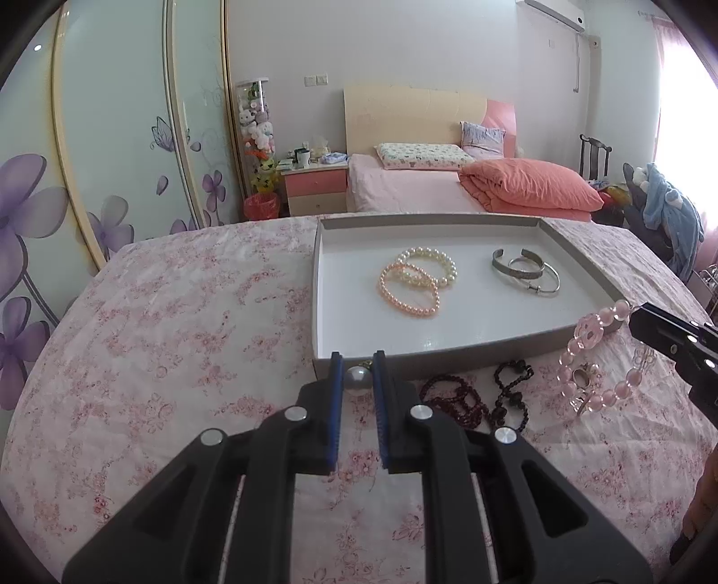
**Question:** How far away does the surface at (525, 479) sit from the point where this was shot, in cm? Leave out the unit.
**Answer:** 4.7

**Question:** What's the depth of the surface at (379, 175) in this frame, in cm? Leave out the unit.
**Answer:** 154.1

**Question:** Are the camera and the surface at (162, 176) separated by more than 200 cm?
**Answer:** no

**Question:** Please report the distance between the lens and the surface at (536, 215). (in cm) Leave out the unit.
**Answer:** 105.6

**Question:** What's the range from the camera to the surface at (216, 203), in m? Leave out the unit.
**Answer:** 1.549

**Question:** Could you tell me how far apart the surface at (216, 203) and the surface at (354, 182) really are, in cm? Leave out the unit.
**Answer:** 90.2

